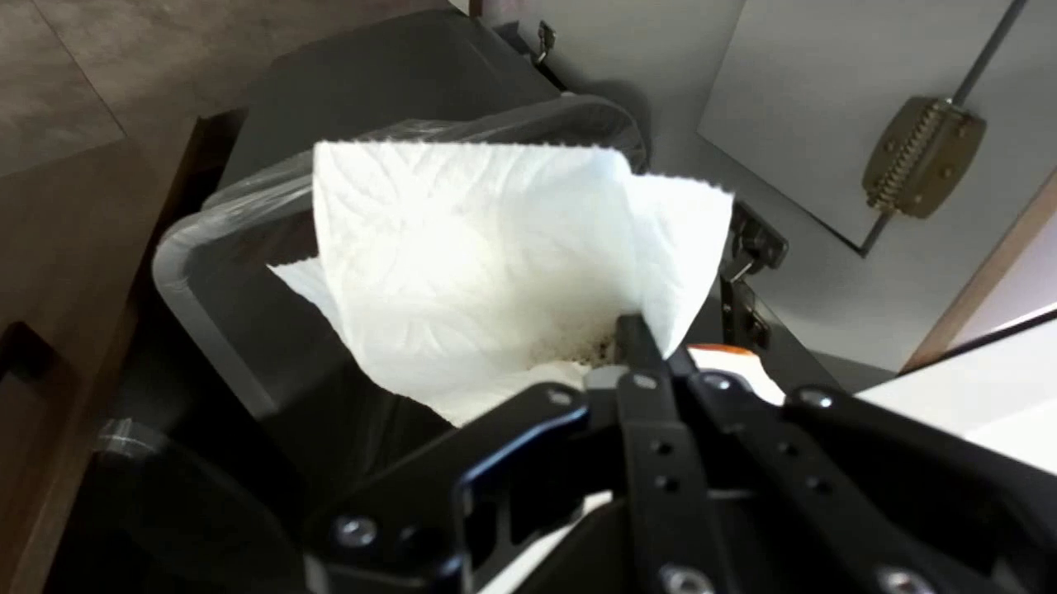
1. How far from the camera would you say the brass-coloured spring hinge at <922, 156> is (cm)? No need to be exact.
Approximately 28 centimetres
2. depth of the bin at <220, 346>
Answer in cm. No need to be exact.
Approximately 50 centimetres
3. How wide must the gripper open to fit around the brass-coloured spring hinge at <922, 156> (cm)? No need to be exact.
Approximately 4 centimetres
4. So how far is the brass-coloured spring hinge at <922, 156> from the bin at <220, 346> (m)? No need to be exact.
Approximately 0.50 metres
